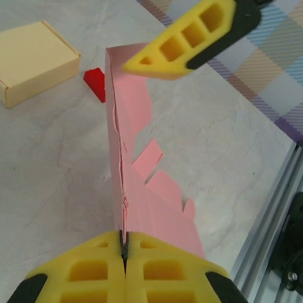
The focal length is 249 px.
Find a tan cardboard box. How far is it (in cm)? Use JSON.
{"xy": [19, 60], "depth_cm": 38.3}
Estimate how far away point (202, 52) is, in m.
0.124
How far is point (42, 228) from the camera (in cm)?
31.7
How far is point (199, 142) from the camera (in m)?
0.489
